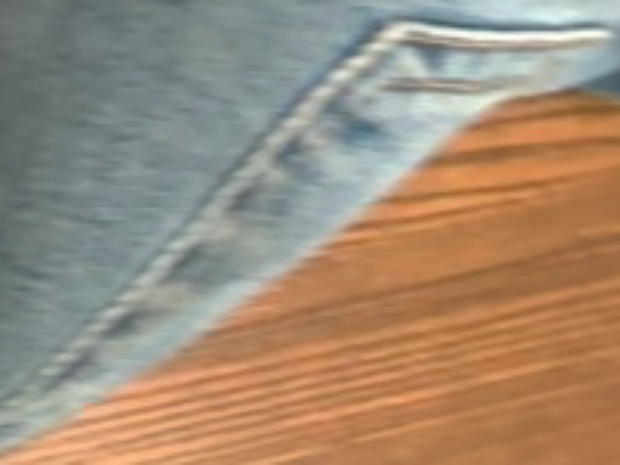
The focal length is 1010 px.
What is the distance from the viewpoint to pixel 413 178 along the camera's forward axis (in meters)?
0.29

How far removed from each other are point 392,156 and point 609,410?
9.23 inches

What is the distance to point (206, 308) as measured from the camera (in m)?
0.12

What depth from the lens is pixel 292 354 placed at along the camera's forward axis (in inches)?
11.22

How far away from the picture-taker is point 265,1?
0.11m

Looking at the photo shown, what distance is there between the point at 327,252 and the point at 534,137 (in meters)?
0.07

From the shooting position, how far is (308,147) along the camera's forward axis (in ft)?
0.38

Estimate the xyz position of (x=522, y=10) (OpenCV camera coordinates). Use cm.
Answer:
(2.4, -2.7, 12.6)

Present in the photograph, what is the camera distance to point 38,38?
104 mm

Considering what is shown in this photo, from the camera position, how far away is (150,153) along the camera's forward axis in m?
0.10

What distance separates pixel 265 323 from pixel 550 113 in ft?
0.34

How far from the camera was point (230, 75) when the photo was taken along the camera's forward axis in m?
0.11

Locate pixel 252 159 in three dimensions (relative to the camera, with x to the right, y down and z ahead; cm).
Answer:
(-0.6, -0.8, 11.0)

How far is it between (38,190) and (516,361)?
0.24 metres

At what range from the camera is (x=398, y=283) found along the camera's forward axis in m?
0.30

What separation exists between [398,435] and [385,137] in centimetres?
19.5

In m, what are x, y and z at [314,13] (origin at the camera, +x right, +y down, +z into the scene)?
(0.000, -0.024, 0.110)
